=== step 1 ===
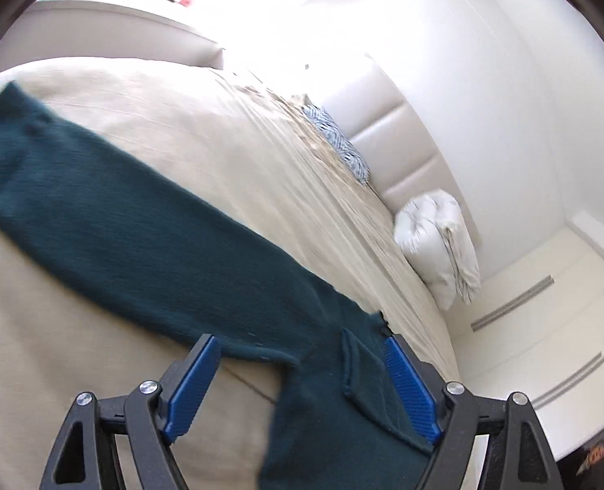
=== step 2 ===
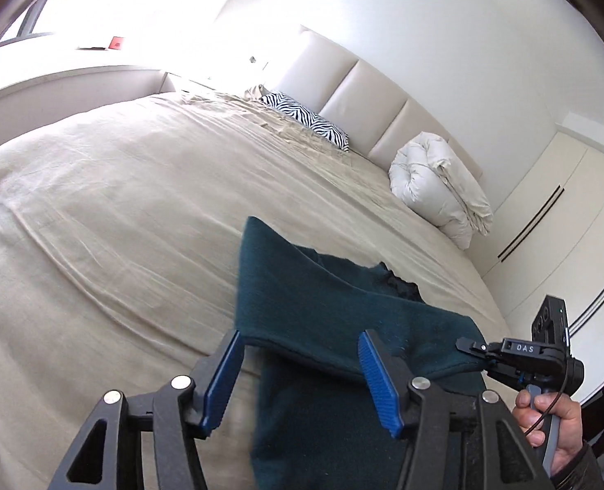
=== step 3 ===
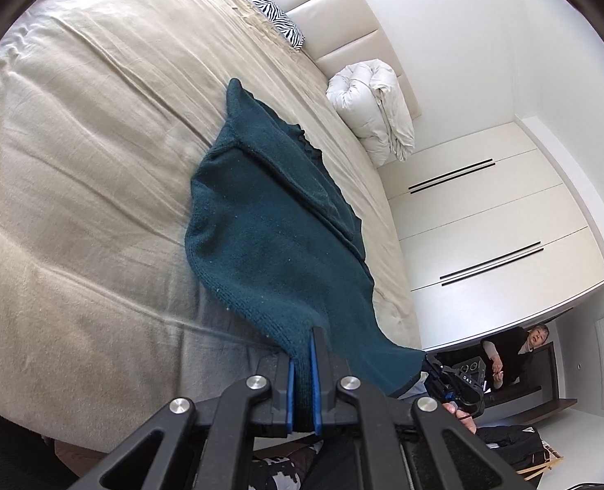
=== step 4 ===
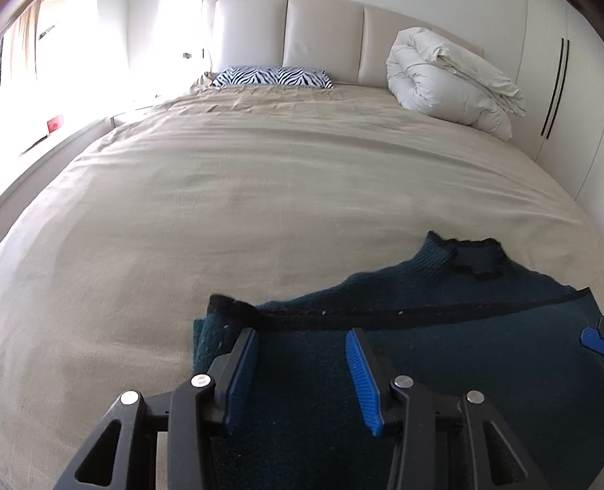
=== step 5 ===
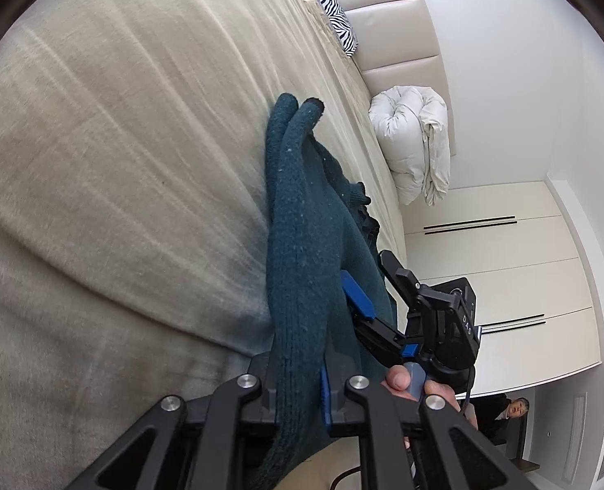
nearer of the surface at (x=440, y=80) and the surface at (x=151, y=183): The surface at (x=151, y=183).
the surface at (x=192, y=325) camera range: 3.1 inches.
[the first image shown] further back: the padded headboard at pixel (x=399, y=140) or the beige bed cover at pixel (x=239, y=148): The padded headboard.
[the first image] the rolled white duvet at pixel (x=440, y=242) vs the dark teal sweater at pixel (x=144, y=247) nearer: The dark teal sweater.
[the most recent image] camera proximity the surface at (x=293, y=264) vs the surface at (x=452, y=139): The surface at (x=293, y=264).
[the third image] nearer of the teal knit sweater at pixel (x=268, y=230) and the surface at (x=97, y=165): The surface at (x=97, y=165).
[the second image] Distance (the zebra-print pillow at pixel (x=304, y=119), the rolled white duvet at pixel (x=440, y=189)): 34.5 inches.
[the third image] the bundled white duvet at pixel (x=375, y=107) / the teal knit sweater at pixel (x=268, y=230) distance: 54.4 inches.
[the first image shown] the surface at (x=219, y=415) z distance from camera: 4.9 inches.
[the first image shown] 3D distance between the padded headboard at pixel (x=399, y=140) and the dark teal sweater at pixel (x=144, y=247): 73.1 inches.
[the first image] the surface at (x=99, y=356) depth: 3.5 inches.
